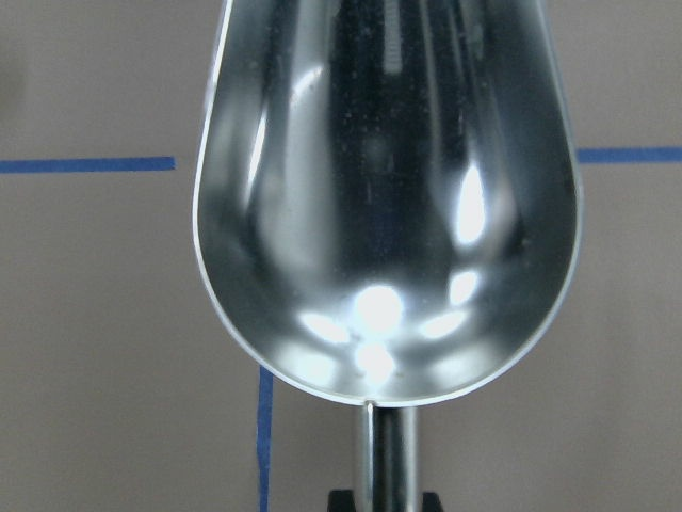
**Question:** What's the range from the camera to the spot at x=451, y=114?
**Answer:** From where the picture was taken, the spot at x=451, y=114 is about 18.8 centimeters away.

**Question:** So how far is the spot at x=451, y=114 from the spot at x=400, y=434?
**Answer:** Straight-line distance, the spot at x=451, y=114 to the spot at x=400, y=434: 11.7 centimeters.

**Question:** Estimate how far from the lens the spot at x=454, y=388 is.
**Answer:** The scene depth at the spot at x=454, y=388 is 15.5 centimeters.

**Question:** Is it more than 80 centimeters from the camera to the spot at x=201, y=432?
**Answer:** No.

